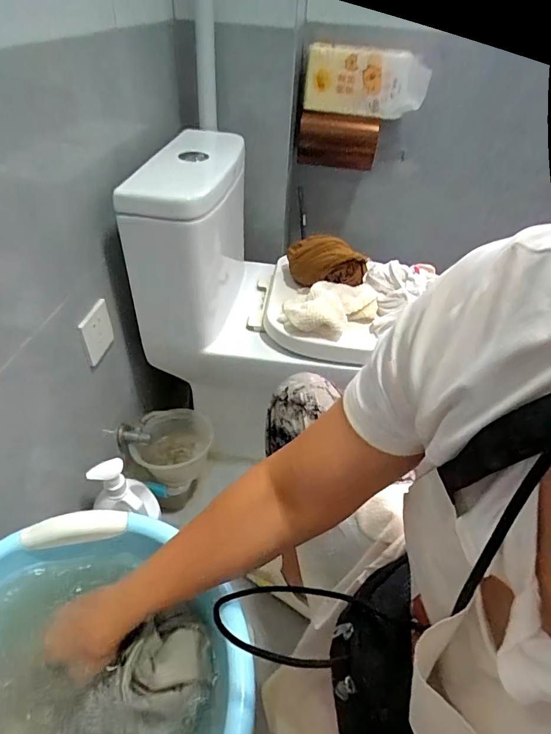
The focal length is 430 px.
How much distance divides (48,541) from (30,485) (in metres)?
0.33

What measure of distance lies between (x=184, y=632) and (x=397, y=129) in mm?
1223

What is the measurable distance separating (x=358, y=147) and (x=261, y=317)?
0.59 meters

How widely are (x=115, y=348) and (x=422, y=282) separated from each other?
0.62m

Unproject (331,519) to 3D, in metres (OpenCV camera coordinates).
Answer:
(0.050, 0.135, 0.379)

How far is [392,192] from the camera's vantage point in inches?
52.92

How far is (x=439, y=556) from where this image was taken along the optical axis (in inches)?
11.19

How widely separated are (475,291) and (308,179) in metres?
1.07

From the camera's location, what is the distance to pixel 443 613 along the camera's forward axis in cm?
28.0

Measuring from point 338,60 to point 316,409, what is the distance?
3.016ft

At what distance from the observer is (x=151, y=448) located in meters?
0.96

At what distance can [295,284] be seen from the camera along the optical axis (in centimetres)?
93.4

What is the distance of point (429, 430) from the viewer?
26.5cm

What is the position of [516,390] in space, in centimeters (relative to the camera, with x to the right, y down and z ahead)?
(12.6, 1.2, 22.4)

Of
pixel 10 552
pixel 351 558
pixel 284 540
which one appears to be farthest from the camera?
pixel 351 558

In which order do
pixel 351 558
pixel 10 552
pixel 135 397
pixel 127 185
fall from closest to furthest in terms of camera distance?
pixel 10 552, pixel 351 558, pixel 127 185, pixel 135 397

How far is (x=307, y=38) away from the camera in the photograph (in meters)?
1.08

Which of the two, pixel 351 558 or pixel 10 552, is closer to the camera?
pixel 10 552

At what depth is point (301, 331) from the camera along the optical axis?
825mm

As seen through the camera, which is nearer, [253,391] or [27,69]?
[27,69]

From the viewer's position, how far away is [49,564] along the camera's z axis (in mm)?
501

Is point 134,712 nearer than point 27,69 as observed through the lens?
Yes

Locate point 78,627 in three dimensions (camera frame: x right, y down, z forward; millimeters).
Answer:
(-203, 269, 443)
